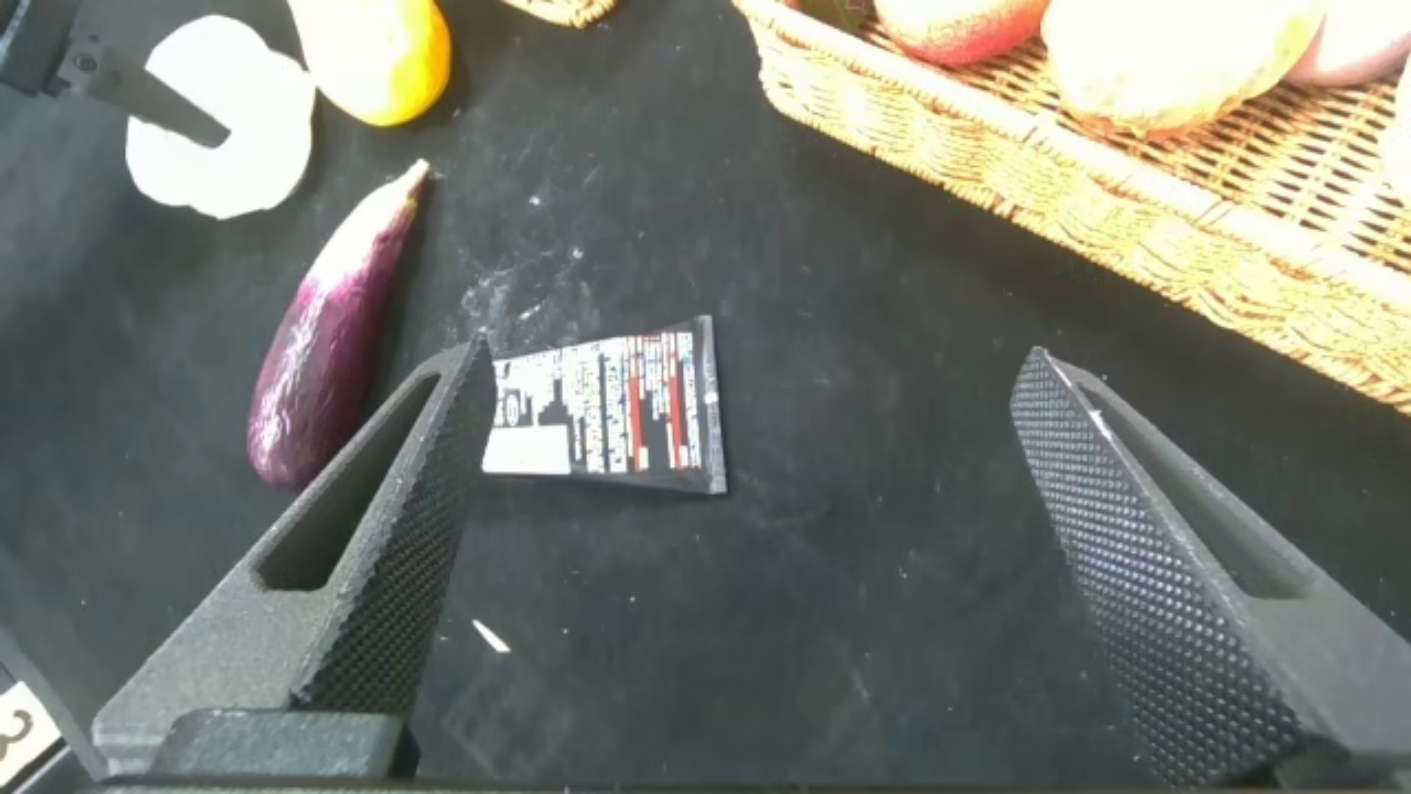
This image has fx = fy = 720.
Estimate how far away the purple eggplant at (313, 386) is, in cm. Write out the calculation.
Real span ≈ 14.4 cm
Endpoints: (288, 488), (360, 203)
Span in the image = √((360 − 288)² + (488 − 203)²) = 294 px
Depth = focal length × real span ÷ span in the image = 720 × 14.4 ÷ 294 = 35.3 cm
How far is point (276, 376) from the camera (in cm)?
33.1
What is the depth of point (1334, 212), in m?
0.244
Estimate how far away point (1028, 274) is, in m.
0.277
